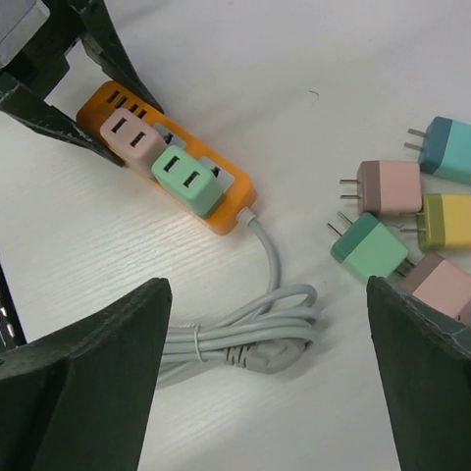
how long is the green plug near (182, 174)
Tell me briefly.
Best guess, 2.0 inches.

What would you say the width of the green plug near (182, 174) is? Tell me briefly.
Approximately 1.1 inches.

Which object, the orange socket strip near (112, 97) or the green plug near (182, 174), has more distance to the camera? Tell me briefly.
Looks like the orange socket strip.

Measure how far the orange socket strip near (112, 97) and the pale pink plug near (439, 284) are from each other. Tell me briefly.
Roughly 11.7 inches in a straight line.

